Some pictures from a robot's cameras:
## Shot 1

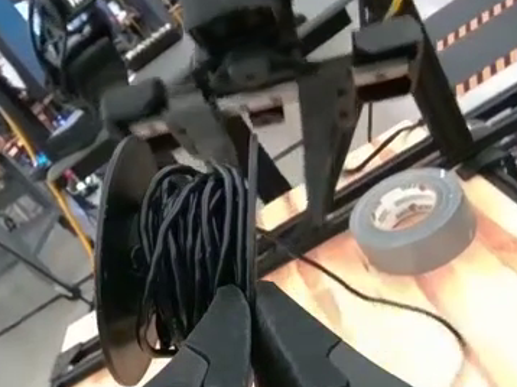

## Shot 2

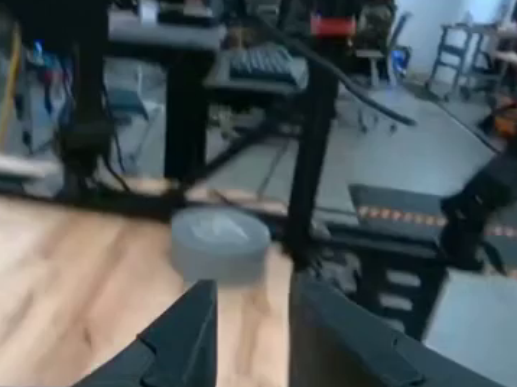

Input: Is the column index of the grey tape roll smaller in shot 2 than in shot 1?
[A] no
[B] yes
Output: B
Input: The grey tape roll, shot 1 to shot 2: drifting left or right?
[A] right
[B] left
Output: B
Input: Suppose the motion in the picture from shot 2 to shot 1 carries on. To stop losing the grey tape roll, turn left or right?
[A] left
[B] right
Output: B
